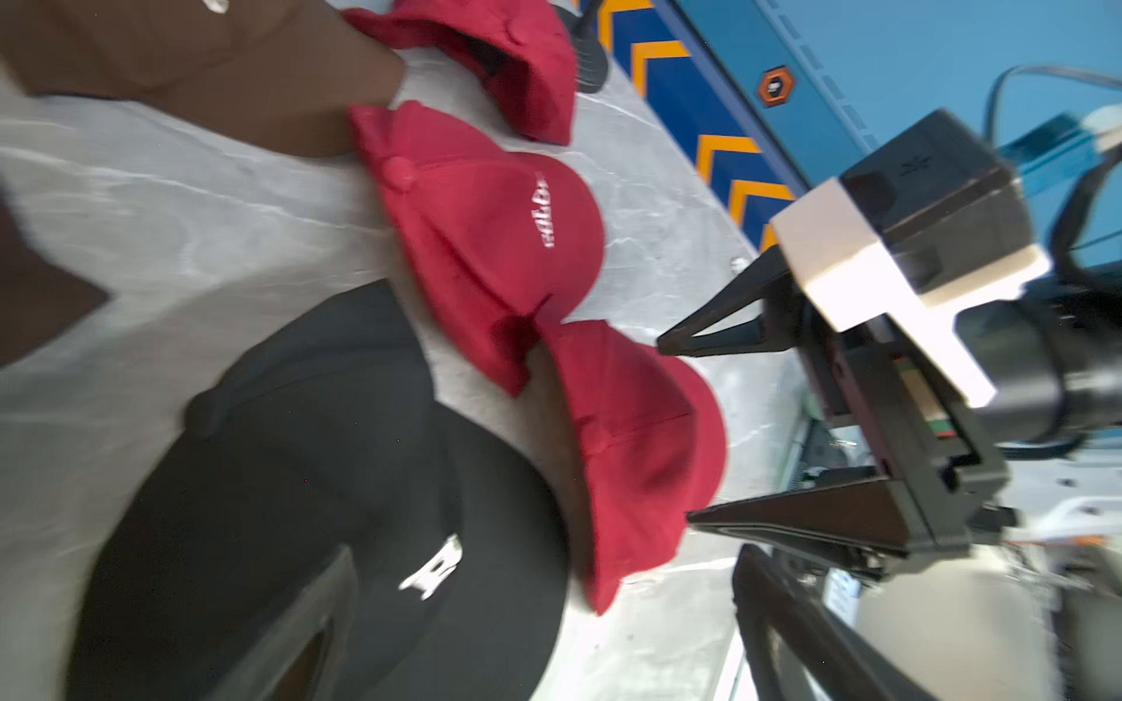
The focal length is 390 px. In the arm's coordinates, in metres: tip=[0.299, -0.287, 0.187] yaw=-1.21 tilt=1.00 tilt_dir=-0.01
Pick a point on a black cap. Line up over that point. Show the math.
Black cap: at (321, 468)
Going straight down, the gripper lands at: (437, 554)
Error right in the picture ≈ -0.053 m
Error up in the picture ≈ 0.027 m
Picture right, in the arm's axes = (cos(yaw), sin(yaw)) = (cos(-1.21), sin(-1.21)) = (0.353, -0.936)
Picture up, in the arm's axes = (-sin(yaw), cos(yaw)) = (0.936, 0.353)
Move = error right * picture right + error up * picture up = -0.053 * (0.353, -0.936) + 0.027 * (0.936, 0.353) = (0.007, 0.059) m
Goal = tip + move = (0.299, -0.287) + (0.007, 0.059) = (0.306, -0.228) m
Length of the move = sqrt(0.007^2 + 0.059^2) = 0.059 m
Lined up before moving (within 0.02 m)? 0.059 >= 0.02, so no
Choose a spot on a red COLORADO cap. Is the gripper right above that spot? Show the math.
Red COLORADO cap: at (508, 37)
Going straight down, the gripper lands at: (437, 554)
Error right in the picture ≈ 0.006 m
Error up in the picture ≈ 0.313 m
Picture right, in the arm's axes = (cos(yaw), sin(yaw)) = (cos(-1.21), sin(-1.21)) = (0.353, -0.936)
Picture up, in the arm's axes = (-sin(yaw), cos(yaw)) = (0.936, 0.353)
Move = error right * picture right + error up * picture up = 0.006 * (0.353, -0.936) + 0.313 * (0.936, 0.353) = (0.295, 0.105) m
Goal = tip + move = (0.299, -0.287) + (0.295, 0.105) = (0.594, -0.182) m
Length of the move = sqrt(0.295^2 + 0.105^2) = 0.313 m
Lined up (within 0.02 m)? 0.313 >= 0.02, so no
